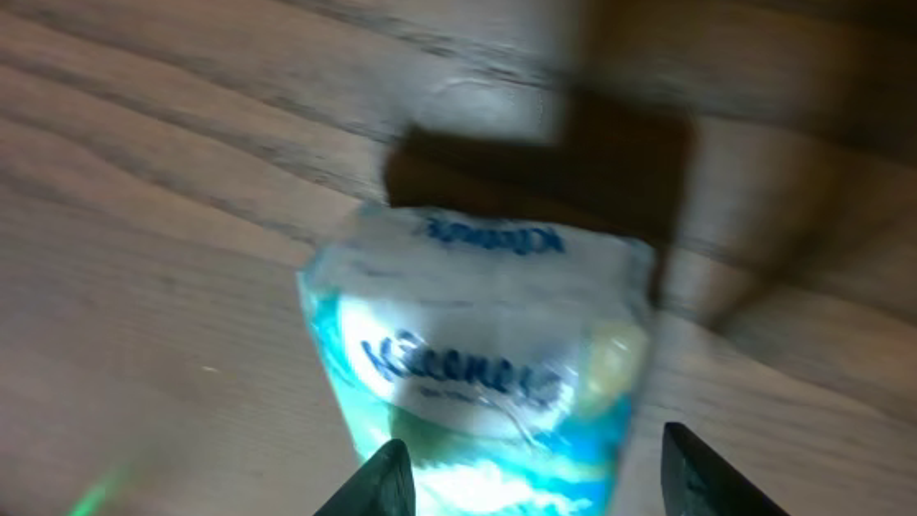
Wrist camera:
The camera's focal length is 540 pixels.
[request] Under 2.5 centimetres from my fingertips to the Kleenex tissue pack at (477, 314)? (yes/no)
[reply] no
